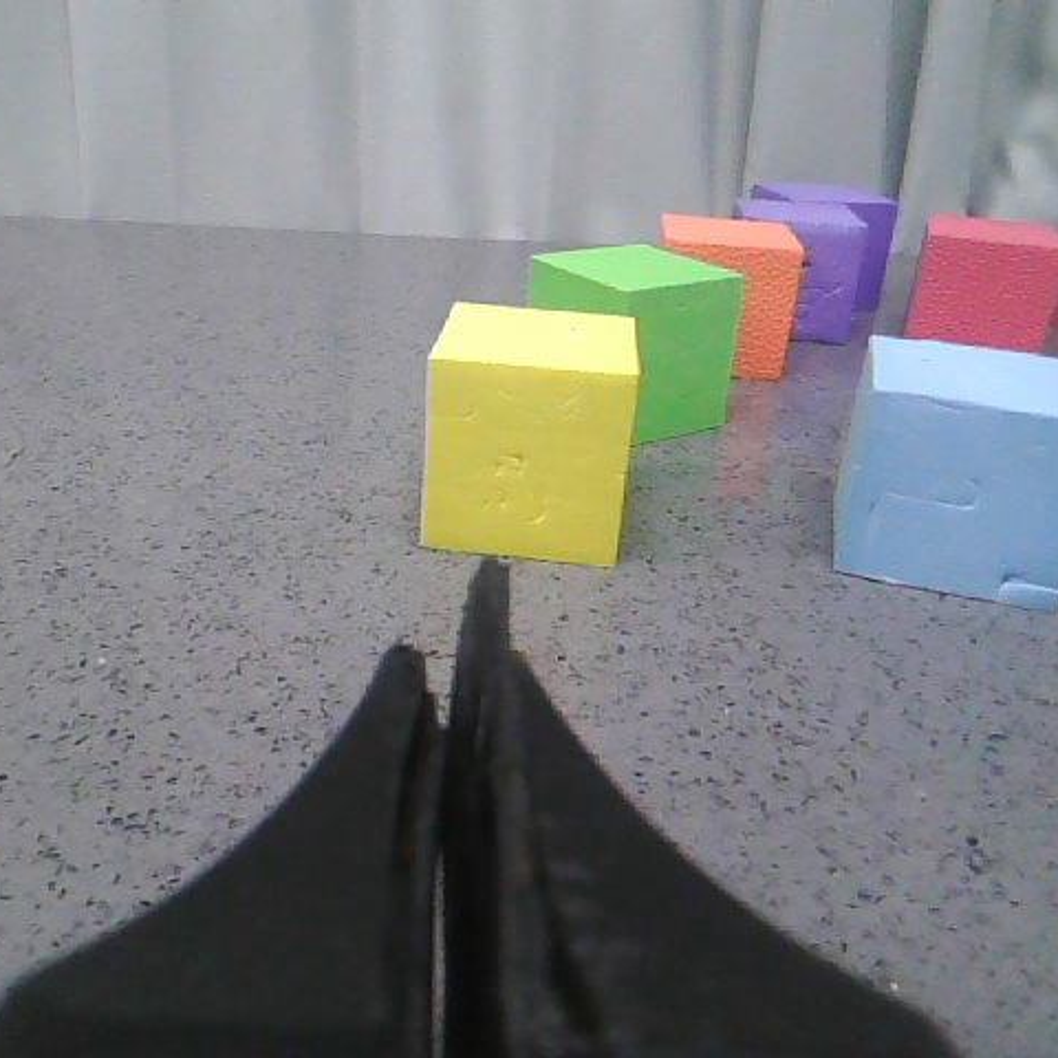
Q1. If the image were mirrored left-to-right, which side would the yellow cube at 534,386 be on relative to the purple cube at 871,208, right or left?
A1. right

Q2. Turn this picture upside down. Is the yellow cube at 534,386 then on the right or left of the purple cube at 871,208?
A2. right

